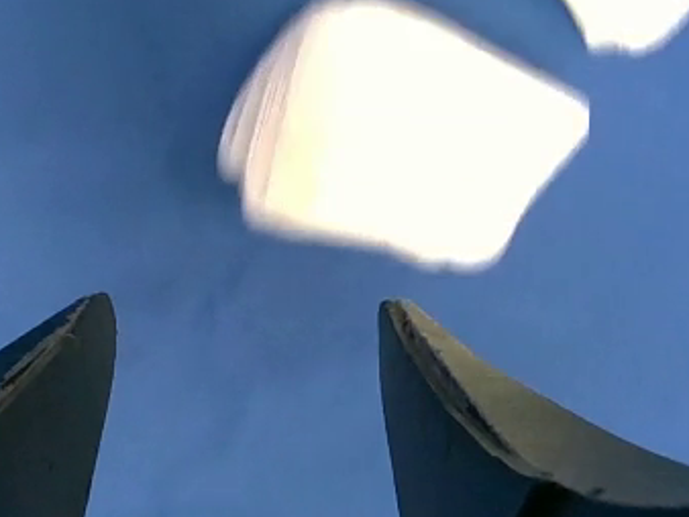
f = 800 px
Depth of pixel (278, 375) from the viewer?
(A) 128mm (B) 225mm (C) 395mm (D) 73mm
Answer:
(B)
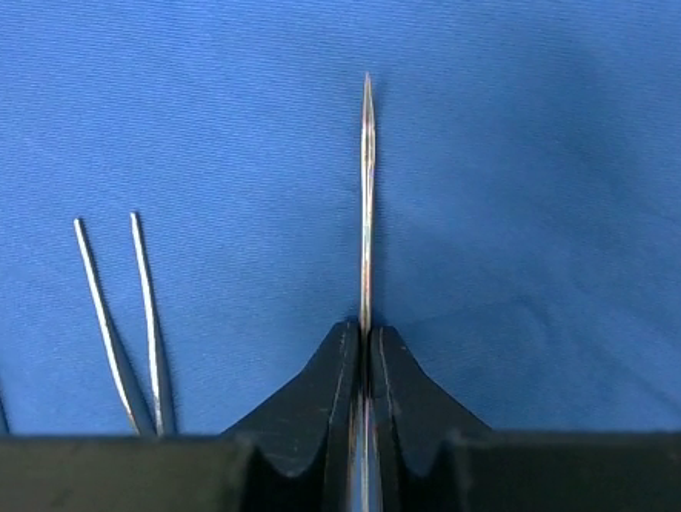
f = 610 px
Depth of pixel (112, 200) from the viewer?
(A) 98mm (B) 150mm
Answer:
(B)
